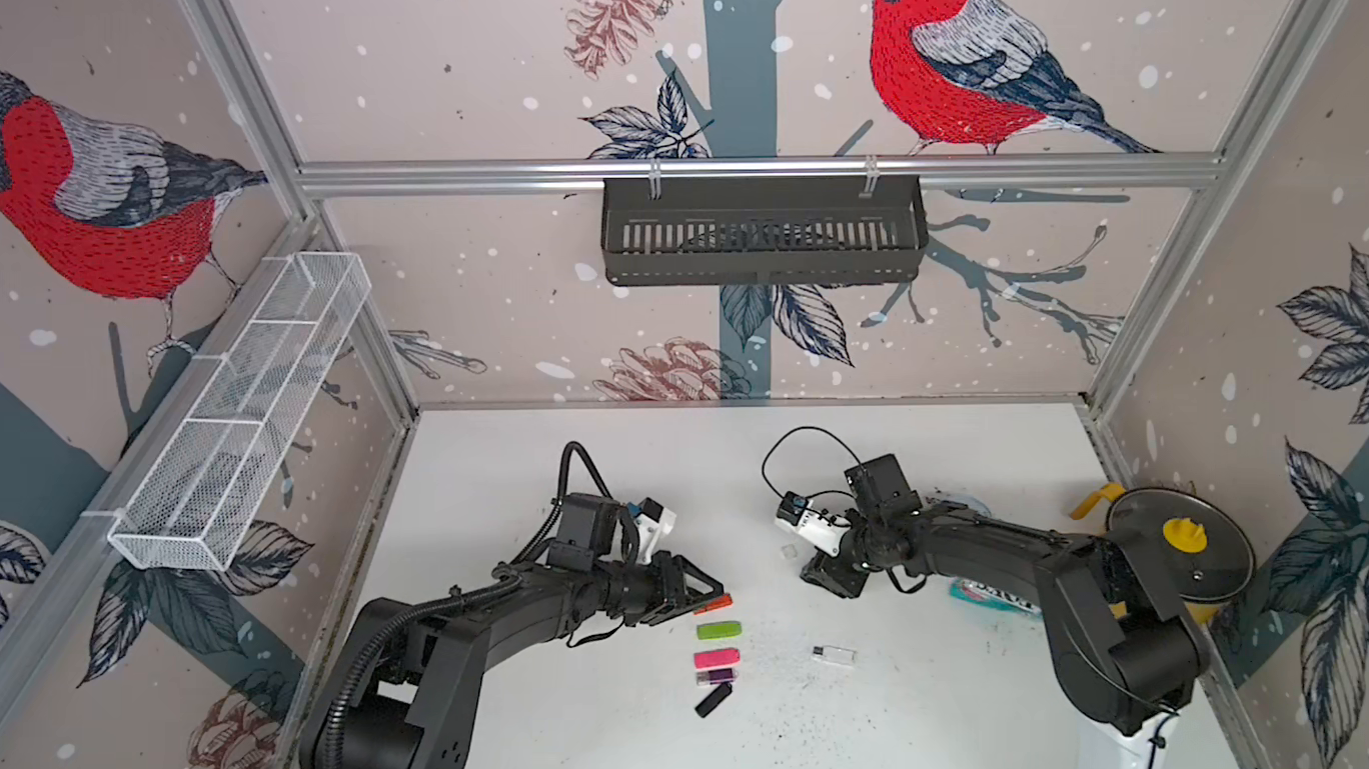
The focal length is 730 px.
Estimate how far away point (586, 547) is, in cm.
76.5
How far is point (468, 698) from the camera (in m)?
0.50
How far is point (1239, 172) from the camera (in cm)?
92.7
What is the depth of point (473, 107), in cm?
90.4
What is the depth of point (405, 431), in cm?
127.6
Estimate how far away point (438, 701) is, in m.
0.48
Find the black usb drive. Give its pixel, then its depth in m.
(711, 702), 0.899 m
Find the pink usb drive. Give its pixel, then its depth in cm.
(703, 659), 93.3 cm
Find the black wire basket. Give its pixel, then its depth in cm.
(656, 230), 96.0 cm
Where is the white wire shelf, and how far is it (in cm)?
(190, 519), 70.3 cm
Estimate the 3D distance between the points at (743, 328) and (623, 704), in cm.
60.8
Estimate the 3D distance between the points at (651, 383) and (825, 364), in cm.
29.7
